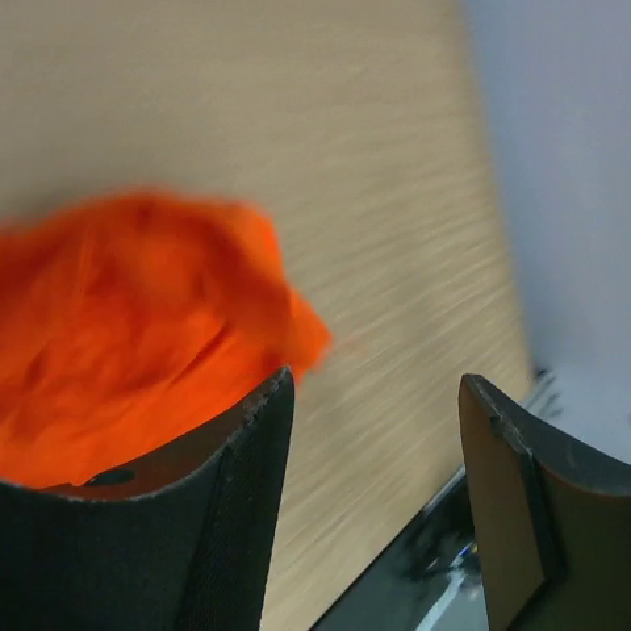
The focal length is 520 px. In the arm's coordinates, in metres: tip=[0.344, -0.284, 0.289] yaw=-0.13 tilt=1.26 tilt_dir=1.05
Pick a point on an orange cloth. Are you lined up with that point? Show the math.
Orange cloth: pixel (129, 314)
Spot straight below the gripper: (64, 404)
Offset right in the image: about 0.031 m
Offset up in the image: about 0.059 m
Image right, in the arm's axes = (cos(yaw), sin(yaw)) = (cos(-0.13), sin(-0.13)) = (0.992, -0.130)
Image up, in the arm's axes = (-sin(yaw), cos(yaw)) = (0.130, 0.992)
Move = offset right * image right + offset up * image up = 0.031 * (0.992, -0.130) + 0.059 * (0.130, 0.992) = (0.038, 0.054) m
Target = tip + move = (0.344, -0.284) + (0.038, 0.054) = (0.382, -0.230) m
Length of the move = sqrt(0.038^2 + 0.054^2) = 0.066 m
Lined up (within 0.02 m)? 0.066 >= 0.02, so no
